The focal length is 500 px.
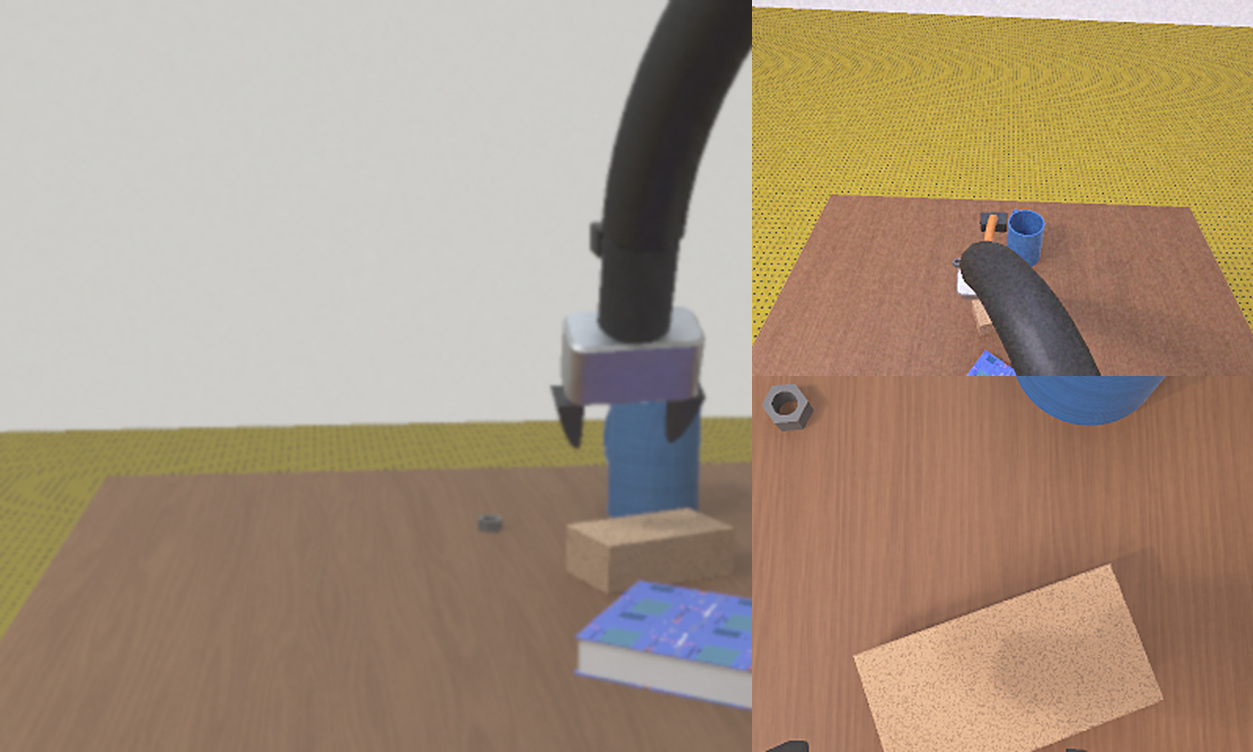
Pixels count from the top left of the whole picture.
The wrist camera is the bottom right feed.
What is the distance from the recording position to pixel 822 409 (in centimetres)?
24.7

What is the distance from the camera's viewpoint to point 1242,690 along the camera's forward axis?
24.8cm

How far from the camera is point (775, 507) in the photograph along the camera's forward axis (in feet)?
0.780

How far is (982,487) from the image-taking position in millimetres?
249

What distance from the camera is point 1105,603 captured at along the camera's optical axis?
0.684ft

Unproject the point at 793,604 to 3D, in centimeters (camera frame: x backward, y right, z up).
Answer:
(-23.3, -10.0, -1.9)

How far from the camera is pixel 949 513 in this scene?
0.806ft

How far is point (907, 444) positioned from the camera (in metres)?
0.248

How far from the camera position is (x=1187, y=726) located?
0.243 metres
